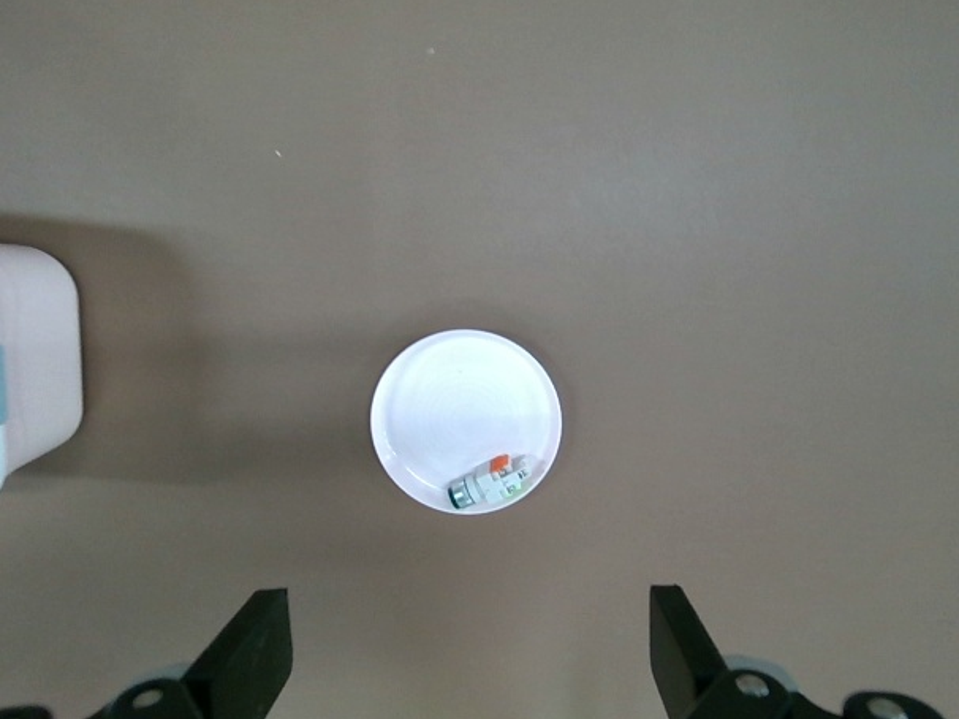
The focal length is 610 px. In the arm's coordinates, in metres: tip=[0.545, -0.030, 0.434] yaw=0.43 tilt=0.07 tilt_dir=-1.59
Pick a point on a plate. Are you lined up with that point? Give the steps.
Plate: pixel (466, 398)
Going straight down, the gripper lands at: (508, 354)
Error right in the image ~ -0.041 m
Error up in the image ~ -0.045 m
Image right, in the arm's axes = (cos(yaw), sin(yaw)) = (cos(0.43), sin(0.43)) = (0.909, 0.417)
Image up, in the arm's axes = (-sin(yaw), cos(yaw)) = (-0.417, 0.909)
Move = error right * image right + error up * image up = -0.041 * (0.909, 0.417) + (-0.045) * (-0.417, 0.909) = (-0.019, -0.058) m
Goal = tip + move = (0.545, -0.030) + (-0.019, -0.058) = (0.526, -0.088) m
Length of the move = sqrt((-0.019)**2 + (-0.058)**2) = 0.061 m
Lined up (within 0.02 m)? 0.061 >= 0.02, so no
